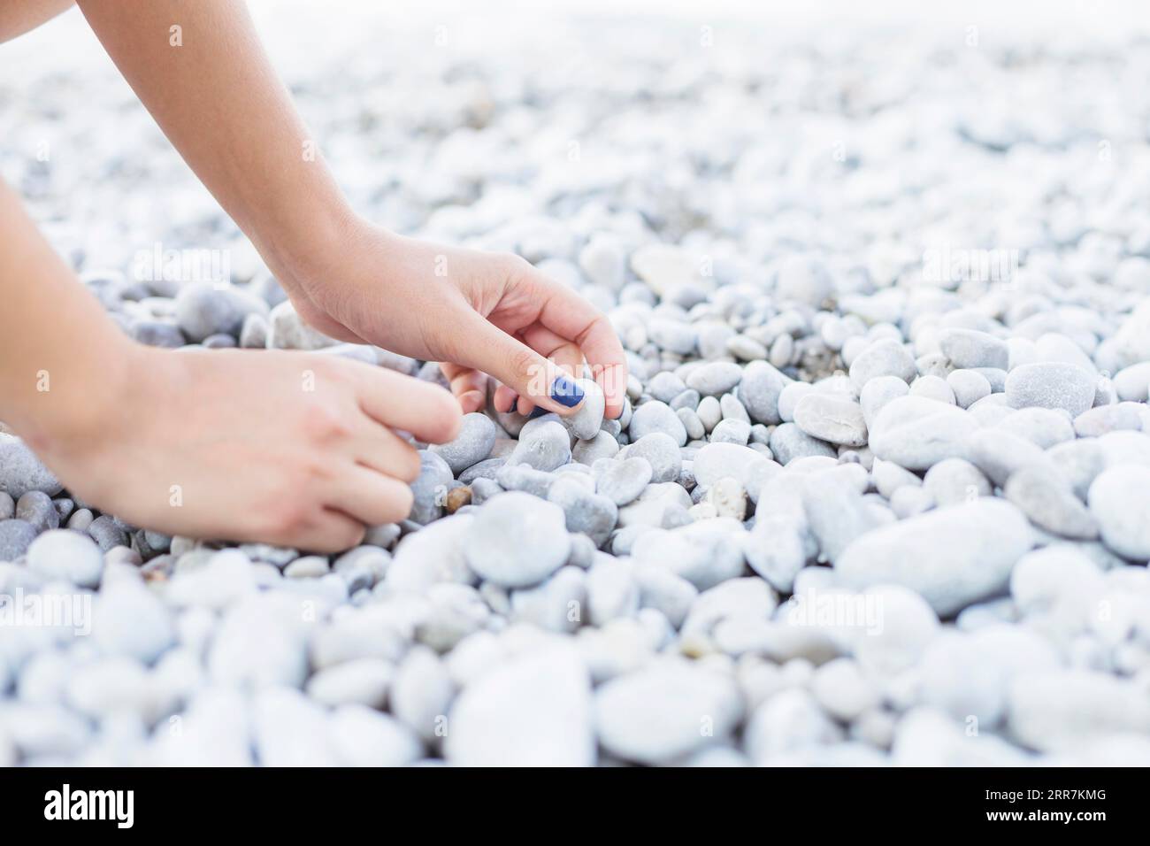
What would a ruler say the pebble seen at x=943, y=555 is, lengthwise? Use centimetres.
Maybe 8.0 cm.
What's the depth to the pebble seen at x=943, y=555? Use centimetres.
The depth is 52.8 cm.
